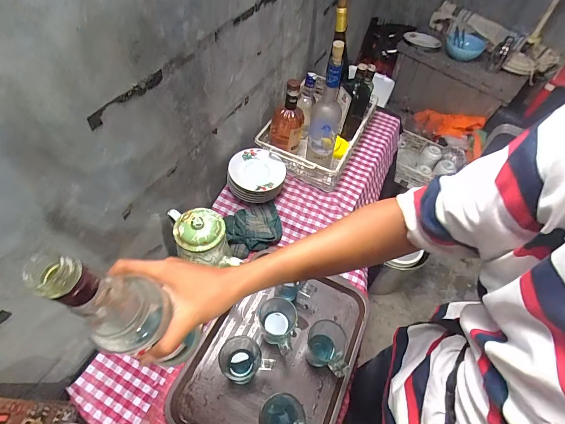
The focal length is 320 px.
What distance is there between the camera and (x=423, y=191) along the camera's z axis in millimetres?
368

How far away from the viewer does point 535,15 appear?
148.4 cm

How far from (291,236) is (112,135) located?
500mm

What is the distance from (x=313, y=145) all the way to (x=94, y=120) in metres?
0.53

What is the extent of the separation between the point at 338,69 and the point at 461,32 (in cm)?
146.7

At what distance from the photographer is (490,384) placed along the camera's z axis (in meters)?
0.28

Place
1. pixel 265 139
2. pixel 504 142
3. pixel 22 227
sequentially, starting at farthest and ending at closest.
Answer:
pixel 504 142 → pixel 265 139 → pixel 22 227

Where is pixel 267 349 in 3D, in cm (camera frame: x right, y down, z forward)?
(-3.1, 29.2, 67.2)

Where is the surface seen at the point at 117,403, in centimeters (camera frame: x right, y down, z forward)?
(-31.2, 36.2, 59.8)

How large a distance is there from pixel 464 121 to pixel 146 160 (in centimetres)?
163.4

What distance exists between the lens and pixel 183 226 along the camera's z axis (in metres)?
0.59

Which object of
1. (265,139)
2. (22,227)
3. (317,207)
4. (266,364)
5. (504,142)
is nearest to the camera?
(22,227)

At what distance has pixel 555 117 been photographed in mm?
249

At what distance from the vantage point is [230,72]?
26.88 inches

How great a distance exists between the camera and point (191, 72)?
559mm

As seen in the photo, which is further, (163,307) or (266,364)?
(266,364)

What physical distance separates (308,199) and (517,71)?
148.2 cm

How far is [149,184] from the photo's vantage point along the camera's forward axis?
0.59m

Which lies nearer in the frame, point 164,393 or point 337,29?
point 164,393

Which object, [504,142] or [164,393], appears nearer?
[164,393]

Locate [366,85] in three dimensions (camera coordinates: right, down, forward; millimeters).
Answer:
(252, -378, 950)

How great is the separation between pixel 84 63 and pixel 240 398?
2.012 feet

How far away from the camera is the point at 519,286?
0.817ft
